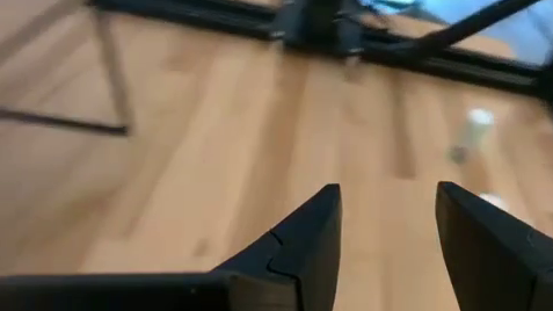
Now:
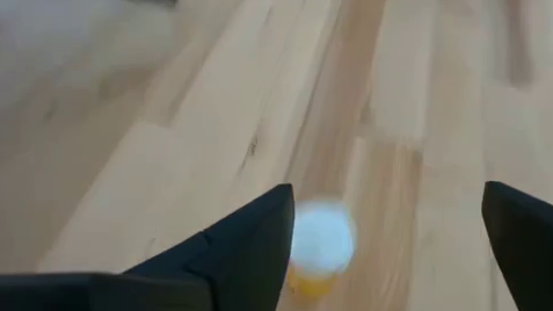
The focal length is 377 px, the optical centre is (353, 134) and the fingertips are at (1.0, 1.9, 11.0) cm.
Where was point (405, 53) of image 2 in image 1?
[318, 163]
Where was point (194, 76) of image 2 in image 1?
[148, 195]
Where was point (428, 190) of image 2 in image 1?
[344, 275]
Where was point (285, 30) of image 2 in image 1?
[223, 151]
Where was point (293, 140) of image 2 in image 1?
[233, 242]
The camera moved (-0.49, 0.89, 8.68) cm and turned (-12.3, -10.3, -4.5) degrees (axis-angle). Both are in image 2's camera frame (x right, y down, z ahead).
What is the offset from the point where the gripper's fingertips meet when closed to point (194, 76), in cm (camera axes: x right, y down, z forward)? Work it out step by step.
Match in image 1: (148, 195)
Lens distortion: small
Without the rotation = (148, 195) rotated by (12.3, 10.3, 4.5) degrees = (229, 100)
Disparity in x = 229 - 194 = 35 px
Pixels from centre = 229 - 353 = -124 px
Depth = (focal length * move right - pixels from centre * move ahead) / disparity = (377 * (-0.49) - (-124) * 8.68) / 35 = (-184.73 - (-1076.32)) / 35 = 891.59 / 35 = 25.5 cm
Right of the camera = (x - centre x) * depth / focal length = (194 - 353) * 25.5 / 377 = -10.8 cm
Down from the camera = (y - centre y) * depth / focal length = (76 - 134) * 25.5 / 377 = -3.9 cm
Offset = (right, down, depth) - fingertips = (-10.8, -3.9, 25.5) - (1.0, 1.9, 11.0) = (-11.8, -5.8, 14.5) cm
Is that point where the fingertips would close? no
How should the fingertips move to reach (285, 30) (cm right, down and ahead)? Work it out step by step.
Match in image 1: (223, 151)
Lens distortion: small
Without the rotation = (223, 151) rotated by (12.3, 10.3, 4.5) degrees = (296, 63)
Disparity in y = 63 - 30 = 33 px
Pixels from centre = 63 - 134 = -71 px
Depth = (focal length * move down - pixels from centre * move ahead) / disparity = (377 * 0.89 - (-71) * 8.68) / 33 = (335.53 - (-616.28)) / 33 = 951.81 / 33 = 28.8 cm
Right of the camera = (x - centre x) * depth / focal length = (285 - 353) * 28.8 / 377 = -5.2 cm
Down from the camera = (y - centre y) * depth / focal length = (30 - 134) * 28.8 / 377 = -7.9 cm
Offset = (right, down, depth) - fingertips = (-5.2, -7.9, 28.8) - (1.0, 1.9, 11.0) = (-6.2, -9.8, 17.8) cm
Is that point where the fingertips would close? no
